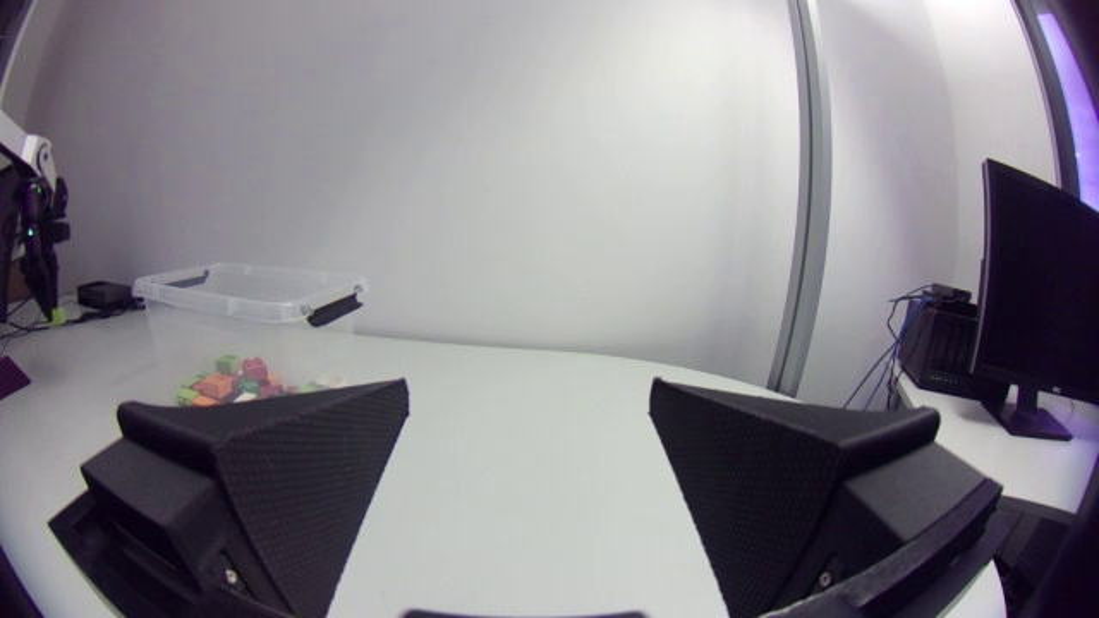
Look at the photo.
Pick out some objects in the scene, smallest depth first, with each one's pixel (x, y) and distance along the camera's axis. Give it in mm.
1. clear plastic bin: [222, 333], 290 mm
2. small colorful block: [255, 369], 298 mm
3. small colorful block: [229, 364], 300 mm
4. small colorful block: [217, 387], 308 mm

